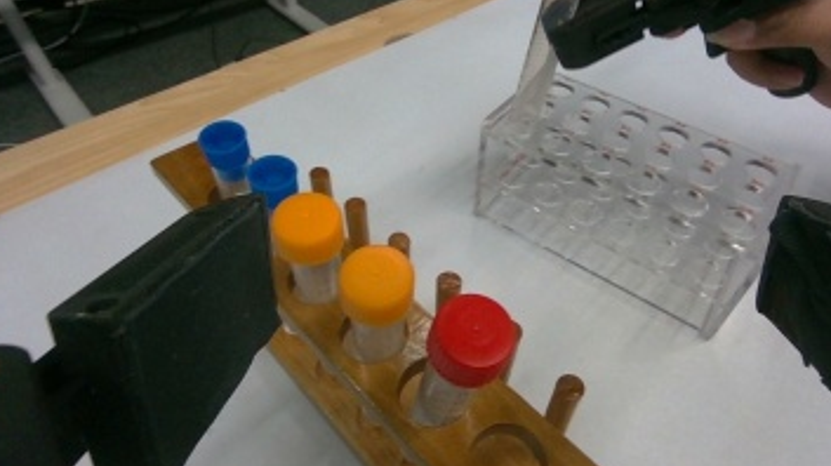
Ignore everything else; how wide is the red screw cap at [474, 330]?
Roughly 18 mm.

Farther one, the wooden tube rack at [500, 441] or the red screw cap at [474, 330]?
The wooden tube rack.

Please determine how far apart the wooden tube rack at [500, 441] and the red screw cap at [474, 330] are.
Roughly 53 mm.

